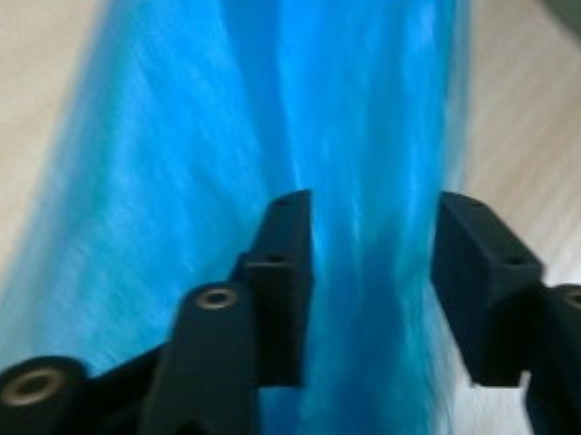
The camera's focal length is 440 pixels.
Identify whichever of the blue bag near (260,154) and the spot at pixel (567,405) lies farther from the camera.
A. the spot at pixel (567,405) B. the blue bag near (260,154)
B
